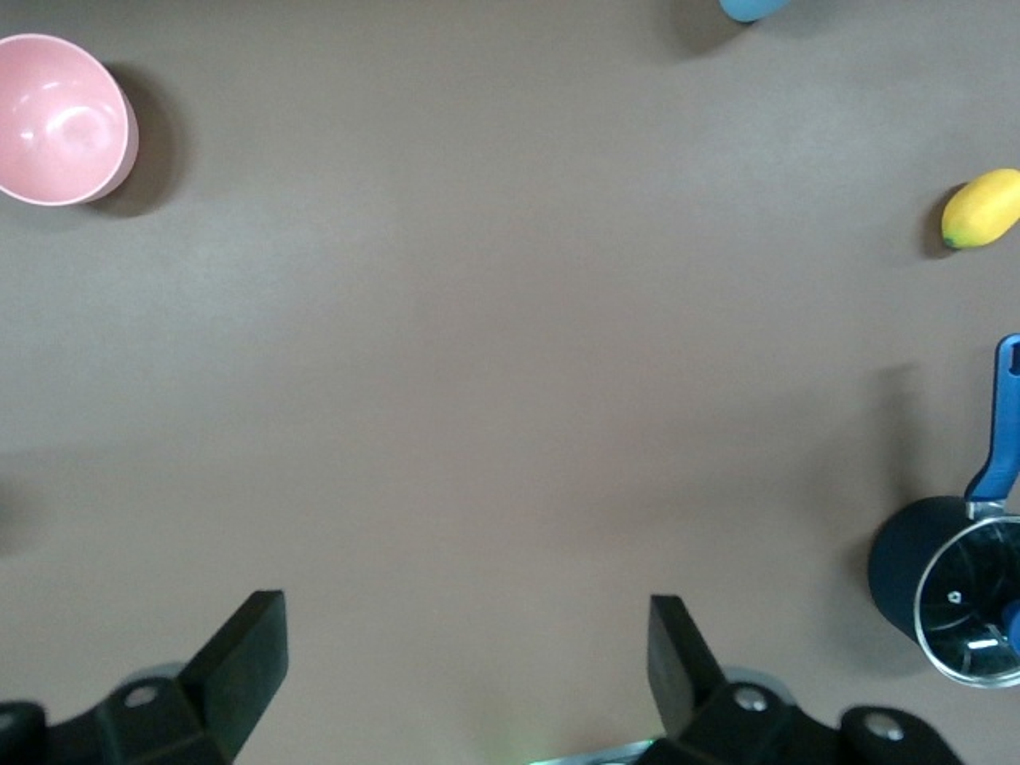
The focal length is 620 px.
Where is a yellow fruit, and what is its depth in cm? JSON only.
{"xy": [979, 206], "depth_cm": 56.8}
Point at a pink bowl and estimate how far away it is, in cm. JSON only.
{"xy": [62, 120], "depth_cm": 55.7}
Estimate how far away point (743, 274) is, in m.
0.61
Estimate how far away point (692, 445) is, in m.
0.63
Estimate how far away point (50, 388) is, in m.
0.59
